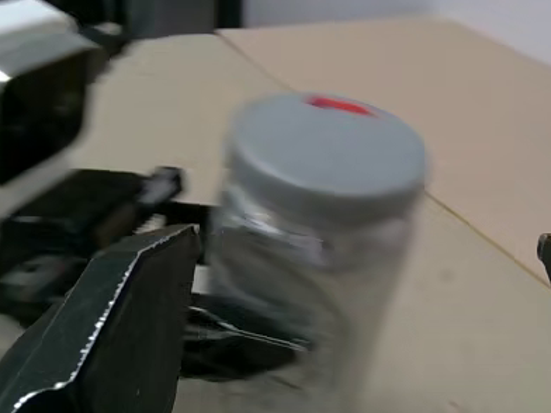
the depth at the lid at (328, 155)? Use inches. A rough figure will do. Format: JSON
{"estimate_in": 5}
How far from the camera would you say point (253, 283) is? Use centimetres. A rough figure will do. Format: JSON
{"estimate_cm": 15}
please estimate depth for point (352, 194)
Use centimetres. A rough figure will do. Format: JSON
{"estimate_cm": 12}
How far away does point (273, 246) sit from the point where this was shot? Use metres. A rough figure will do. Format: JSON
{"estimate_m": 0.13}
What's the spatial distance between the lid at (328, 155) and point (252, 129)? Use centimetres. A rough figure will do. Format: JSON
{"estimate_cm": 2}
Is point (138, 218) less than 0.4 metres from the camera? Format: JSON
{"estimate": true}
